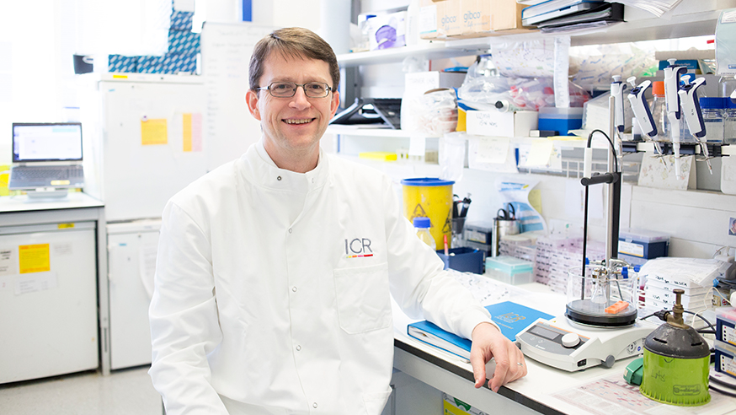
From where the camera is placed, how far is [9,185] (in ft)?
10.5

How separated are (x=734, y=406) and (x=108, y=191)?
2.98m

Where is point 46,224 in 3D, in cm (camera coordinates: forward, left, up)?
(310, 166, -9)

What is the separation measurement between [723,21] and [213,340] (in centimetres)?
137

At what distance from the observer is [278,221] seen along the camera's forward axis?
1484mm

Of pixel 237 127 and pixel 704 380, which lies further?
pixel 237 127

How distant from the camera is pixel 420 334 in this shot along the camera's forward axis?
160 centimetres

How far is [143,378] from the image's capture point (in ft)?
10.6

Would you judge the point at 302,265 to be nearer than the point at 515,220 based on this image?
Yes

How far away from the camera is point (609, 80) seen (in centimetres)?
194

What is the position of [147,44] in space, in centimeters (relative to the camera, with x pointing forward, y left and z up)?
(378, 138, 102)

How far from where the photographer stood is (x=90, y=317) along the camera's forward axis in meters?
3.25

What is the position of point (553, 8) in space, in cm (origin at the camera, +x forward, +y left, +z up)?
(167, -52, 55)

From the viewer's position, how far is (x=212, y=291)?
4.65 ft

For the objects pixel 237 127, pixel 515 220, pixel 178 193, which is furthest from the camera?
pixel 237 127

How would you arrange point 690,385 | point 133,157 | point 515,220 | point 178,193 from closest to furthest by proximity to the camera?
point 690,385
point 178,193
point 515,220
point 133,157

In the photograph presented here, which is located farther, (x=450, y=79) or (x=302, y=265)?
(x=450, y=79)

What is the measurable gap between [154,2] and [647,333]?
11.7 feet

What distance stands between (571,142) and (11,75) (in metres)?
3.86

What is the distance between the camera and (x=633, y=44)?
1898 mm

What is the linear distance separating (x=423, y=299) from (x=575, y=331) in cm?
40

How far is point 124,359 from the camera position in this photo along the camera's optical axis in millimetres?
3303

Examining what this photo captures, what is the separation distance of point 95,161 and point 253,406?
2.47m
